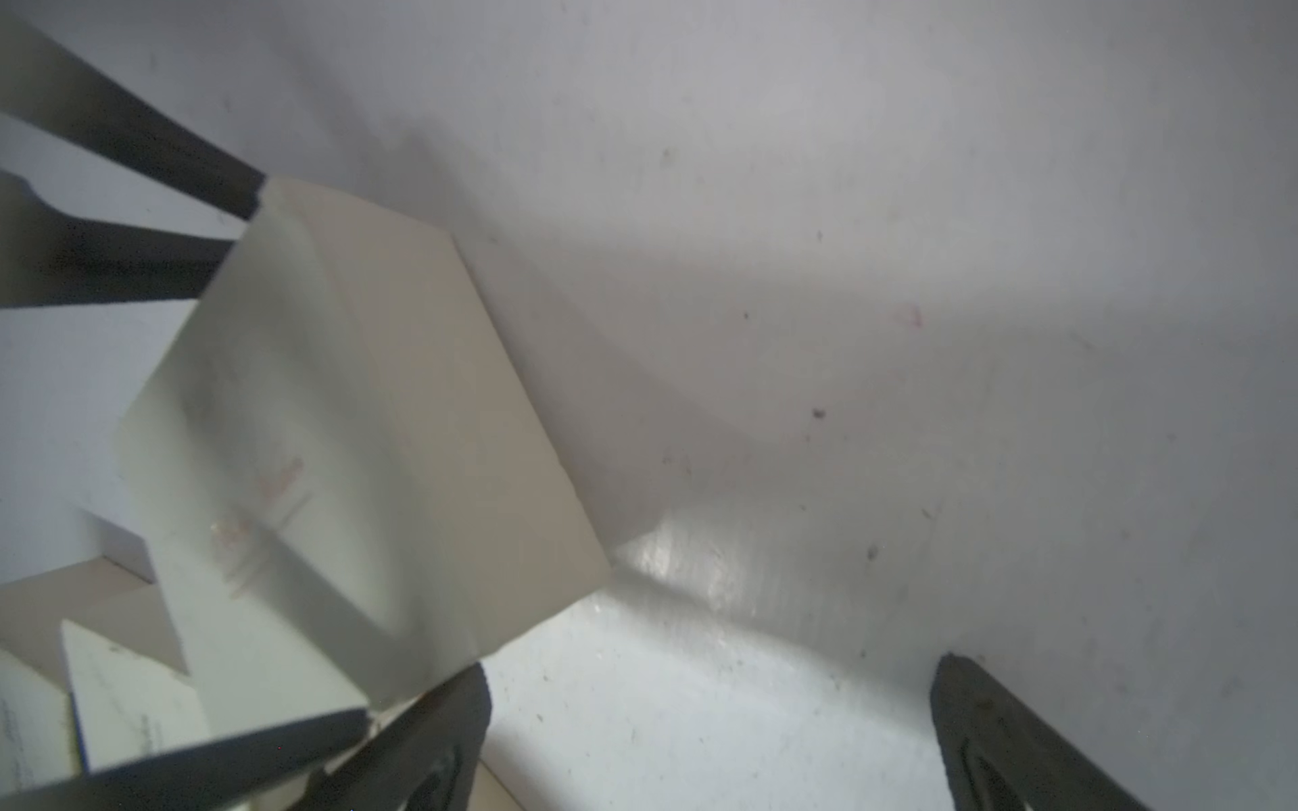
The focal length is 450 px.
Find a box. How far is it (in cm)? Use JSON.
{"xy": [366, 434], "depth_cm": 8.4}
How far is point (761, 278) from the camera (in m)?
0.09
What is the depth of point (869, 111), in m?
0.08
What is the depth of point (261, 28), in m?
0.12
